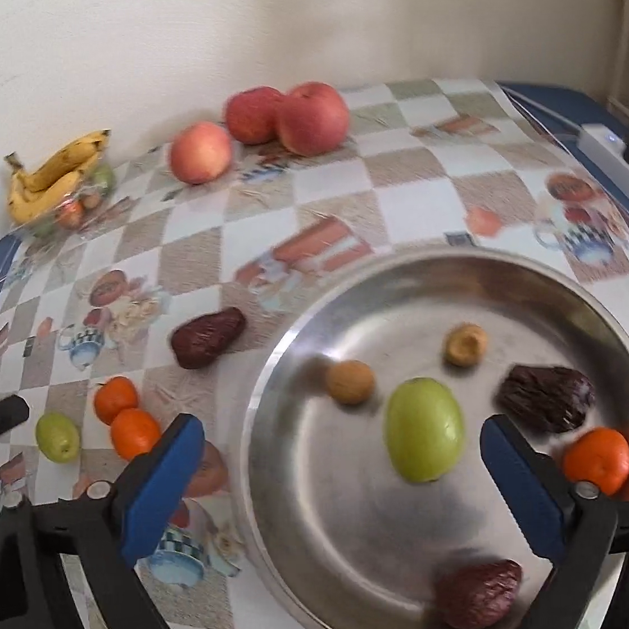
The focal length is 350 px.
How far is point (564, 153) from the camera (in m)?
0.275
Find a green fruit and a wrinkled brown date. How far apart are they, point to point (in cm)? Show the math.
Green fruit: at (424, 417), depth ≈ 15.0 cm
Wrinkled brown date: at (199, 341), depth ≈ 20.6 cm
Gap across the image ≈ 13.1 cm
Depth gap = 20.6 − 15.0 = 5.6 cm
Straight-line distance = √(gap across the image² + depth gap²) = √(13.1² + 5.6²) = 14.2 cm
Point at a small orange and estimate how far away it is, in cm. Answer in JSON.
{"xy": [598, 458], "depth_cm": 12.6}
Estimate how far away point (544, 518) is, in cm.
6.3
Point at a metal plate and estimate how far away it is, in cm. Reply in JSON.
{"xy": [352, 544], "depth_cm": 15.5}
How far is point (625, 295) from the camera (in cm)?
19.6
